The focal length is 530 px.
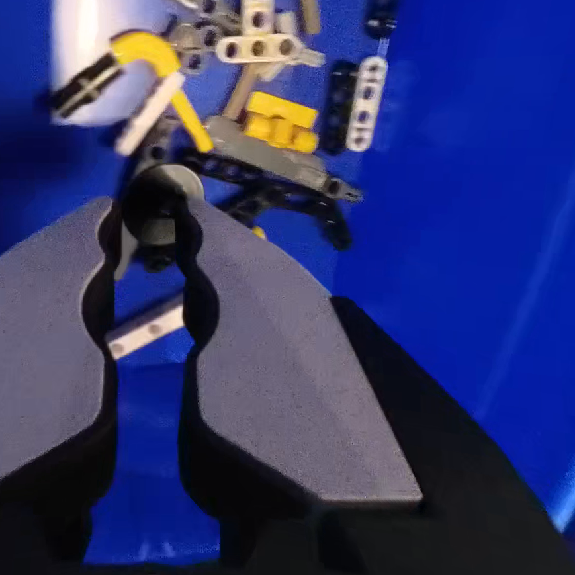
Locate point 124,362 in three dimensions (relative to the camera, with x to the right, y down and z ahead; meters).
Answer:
(-0.070, 0.031, 0.213)

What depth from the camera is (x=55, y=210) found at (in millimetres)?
165

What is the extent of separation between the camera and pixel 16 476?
61 mm

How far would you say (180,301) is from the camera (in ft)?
0.660

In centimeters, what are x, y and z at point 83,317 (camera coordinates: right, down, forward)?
(-3.5, 0.5, 8.5)

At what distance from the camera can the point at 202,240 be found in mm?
109

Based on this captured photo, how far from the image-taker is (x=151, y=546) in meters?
0.158

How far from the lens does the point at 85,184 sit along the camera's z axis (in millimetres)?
165

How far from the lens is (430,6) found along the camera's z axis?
0.546 feet

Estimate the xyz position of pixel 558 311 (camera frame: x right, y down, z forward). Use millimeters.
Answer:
(60, 5, 150)

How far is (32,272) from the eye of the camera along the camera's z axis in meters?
0.090

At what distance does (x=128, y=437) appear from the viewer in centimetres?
18.7
